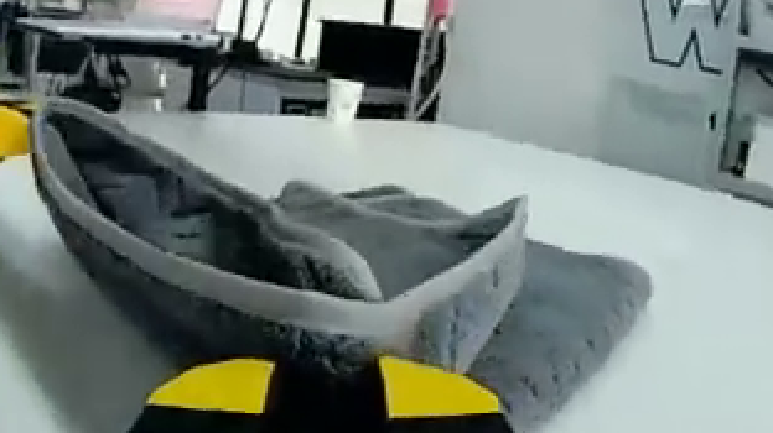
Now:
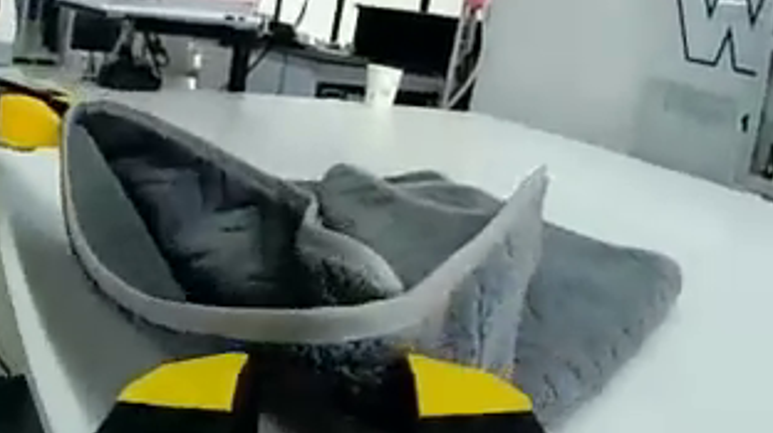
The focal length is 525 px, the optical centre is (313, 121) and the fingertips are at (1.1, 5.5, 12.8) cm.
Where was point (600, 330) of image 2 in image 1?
[564, 341]
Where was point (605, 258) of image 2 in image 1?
[574, 266]
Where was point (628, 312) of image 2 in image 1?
[592, 322]
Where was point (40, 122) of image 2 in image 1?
[12, 130]
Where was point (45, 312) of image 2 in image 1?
[11, 336]
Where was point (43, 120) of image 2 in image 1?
[15, 127]
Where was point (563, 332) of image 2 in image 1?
[524, 345]
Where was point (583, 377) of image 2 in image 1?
[540, 394]
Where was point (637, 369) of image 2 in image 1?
[605, 379]
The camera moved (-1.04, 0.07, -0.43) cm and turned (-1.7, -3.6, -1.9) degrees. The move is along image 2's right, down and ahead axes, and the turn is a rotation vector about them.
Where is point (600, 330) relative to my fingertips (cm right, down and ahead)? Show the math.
In image 1: (564, 341)
Lens distortion: too large to triangulate
Depth ≈ 21.1 cm
Right of the camera ≈ 13.8 cm
Down from the camera ≈ 10.1 cm
From the fingertips = (right, down, depth) - fingertips = (13.8, 10.1, 21.1) - (1.1, 5.5, 12.8) = (12.7, 4.6, 8.3) cm
Between the fingers? no
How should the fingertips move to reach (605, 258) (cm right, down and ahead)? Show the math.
In image 1: (574, 266)
Lens distortion: too large to triangulate
Depth ≈ 30.6 cm
Right of the camera ≈ 19.7 cm
Down from the camera ≈ 9.3 cm
From the fingertips = (right, down, depth) - fingertips = (19.7, 9.3, 30.6) - (1.1, 5.5, 12.8) = (18.6, 3.8, 17.8) cm
Between the fingers? no
